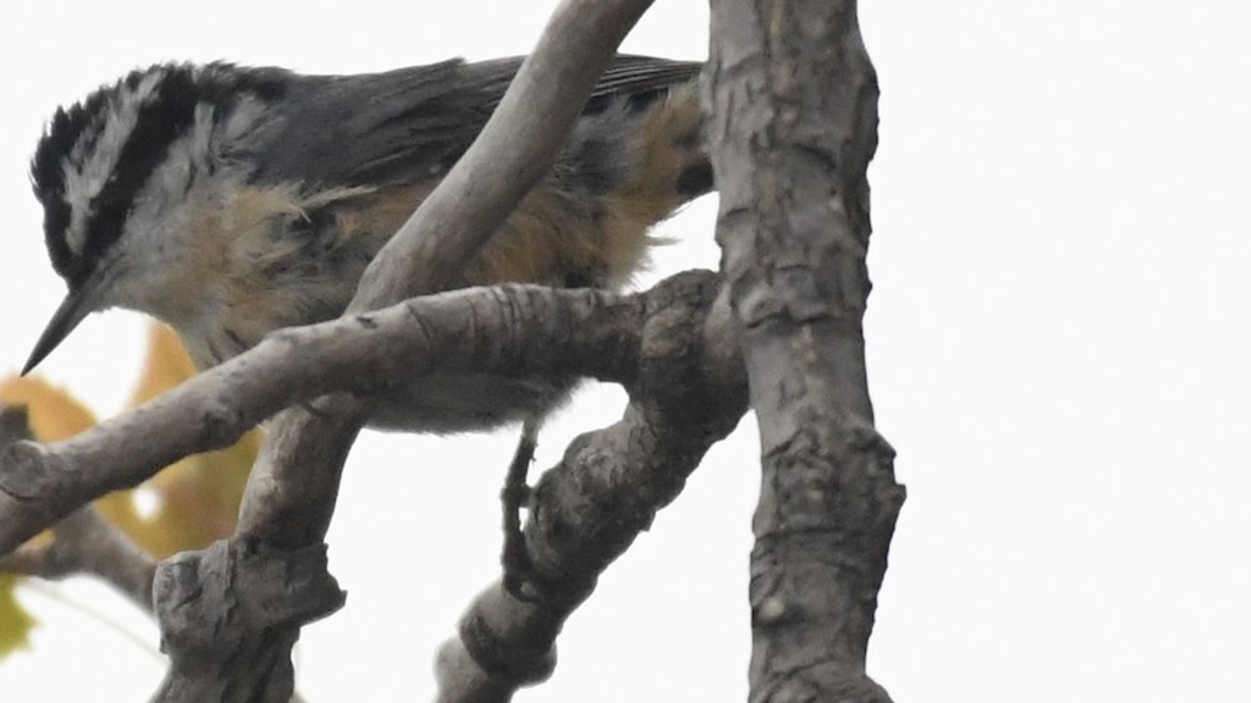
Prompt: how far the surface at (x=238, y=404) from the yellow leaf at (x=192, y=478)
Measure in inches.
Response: Approx. 4 inches.

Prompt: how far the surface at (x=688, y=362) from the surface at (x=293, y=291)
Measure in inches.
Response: Approx. 6 inches.

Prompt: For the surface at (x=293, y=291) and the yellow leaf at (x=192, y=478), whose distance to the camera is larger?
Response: The surface at (x=293, y=291).

